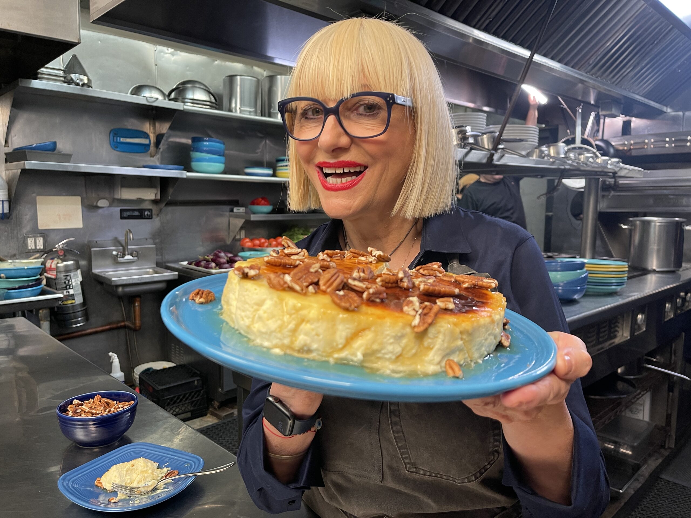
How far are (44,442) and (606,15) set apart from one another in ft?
12.6

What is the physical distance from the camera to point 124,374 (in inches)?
205

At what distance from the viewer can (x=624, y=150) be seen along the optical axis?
5.47 meters

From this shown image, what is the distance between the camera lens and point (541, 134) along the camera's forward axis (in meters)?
6.44

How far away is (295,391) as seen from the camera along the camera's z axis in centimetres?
104

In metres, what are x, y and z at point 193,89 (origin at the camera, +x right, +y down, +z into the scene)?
(-1.56, -1.74, 4.84)

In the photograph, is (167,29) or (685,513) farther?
(685,513)

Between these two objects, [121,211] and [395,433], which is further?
[121,211]

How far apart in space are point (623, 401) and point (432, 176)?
7.84ft

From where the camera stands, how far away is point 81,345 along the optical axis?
192 inches

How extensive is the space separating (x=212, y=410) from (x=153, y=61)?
148 inches

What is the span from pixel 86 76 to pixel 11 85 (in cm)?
59

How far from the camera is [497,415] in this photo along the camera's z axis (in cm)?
82

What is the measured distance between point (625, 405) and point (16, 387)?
3.18 meters

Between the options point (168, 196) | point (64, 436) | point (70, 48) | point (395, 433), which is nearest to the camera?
point (395, 433)

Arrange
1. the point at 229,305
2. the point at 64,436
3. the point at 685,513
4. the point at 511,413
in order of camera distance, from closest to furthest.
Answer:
the point at 511,413 < the point at 229,305 < the point at 64,436 < the point at 685,513

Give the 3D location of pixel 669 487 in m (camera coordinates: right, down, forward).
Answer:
(2.38, 1.68, 3.45)

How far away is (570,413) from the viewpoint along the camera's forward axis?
104 cm

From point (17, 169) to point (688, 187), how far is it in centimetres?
617

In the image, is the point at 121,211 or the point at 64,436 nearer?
the point at 64,436

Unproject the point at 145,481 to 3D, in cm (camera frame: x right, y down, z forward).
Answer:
(-50, 55, 117)

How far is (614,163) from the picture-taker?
3.41 meters

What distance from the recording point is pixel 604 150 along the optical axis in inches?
201
